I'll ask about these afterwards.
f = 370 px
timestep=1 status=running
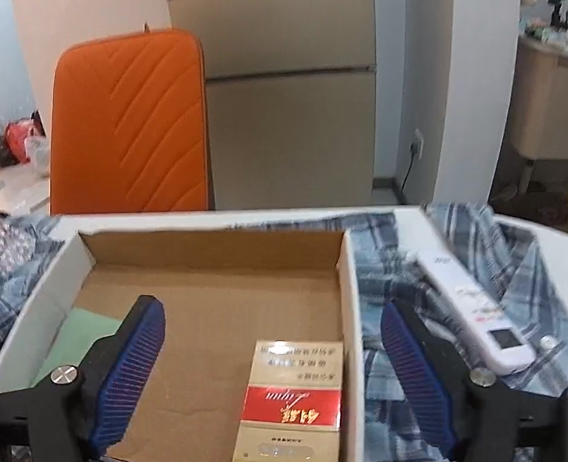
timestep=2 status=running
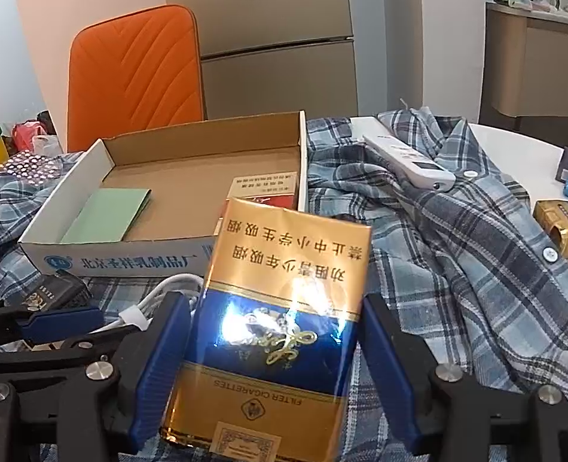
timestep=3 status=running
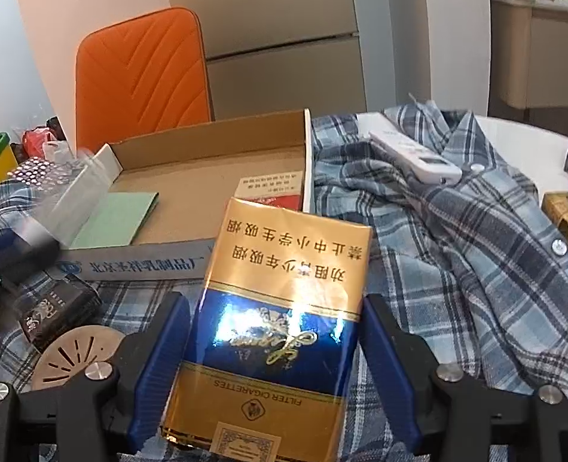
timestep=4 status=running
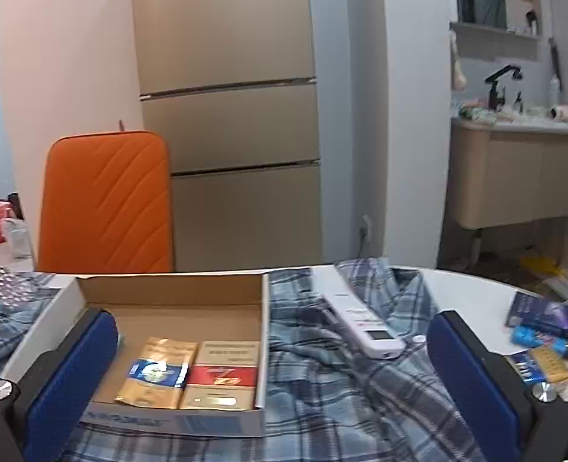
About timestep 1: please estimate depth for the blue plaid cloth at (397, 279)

27.9 centimeters

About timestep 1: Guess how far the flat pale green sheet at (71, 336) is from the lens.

24.6 centimeters

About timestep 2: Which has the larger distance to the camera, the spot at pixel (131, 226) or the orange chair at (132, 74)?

The orange chair at (132, 74)

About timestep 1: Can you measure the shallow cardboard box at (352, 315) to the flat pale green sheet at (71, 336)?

21.2 centimeters

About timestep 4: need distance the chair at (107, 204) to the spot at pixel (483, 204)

128.1 centimeters

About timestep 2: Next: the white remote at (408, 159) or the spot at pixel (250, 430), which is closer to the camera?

The spot at pixel (250, 430)

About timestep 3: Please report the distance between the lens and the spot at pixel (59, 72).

144.5 centimeters

